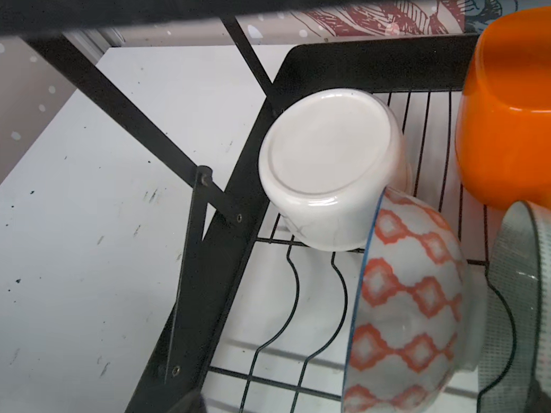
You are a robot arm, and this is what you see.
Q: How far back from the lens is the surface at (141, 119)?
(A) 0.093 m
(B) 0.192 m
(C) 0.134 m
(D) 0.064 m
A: (B)
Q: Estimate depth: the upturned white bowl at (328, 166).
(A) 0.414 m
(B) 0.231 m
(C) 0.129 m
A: (B)
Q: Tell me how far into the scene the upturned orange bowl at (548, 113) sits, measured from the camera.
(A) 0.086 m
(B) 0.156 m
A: (B)
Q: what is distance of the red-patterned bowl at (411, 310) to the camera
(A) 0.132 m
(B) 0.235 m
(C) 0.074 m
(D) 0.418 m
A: (A)
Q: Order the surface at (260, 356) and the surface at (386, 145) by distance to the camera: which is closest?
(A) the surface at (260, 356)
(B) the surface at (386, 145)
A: (B)
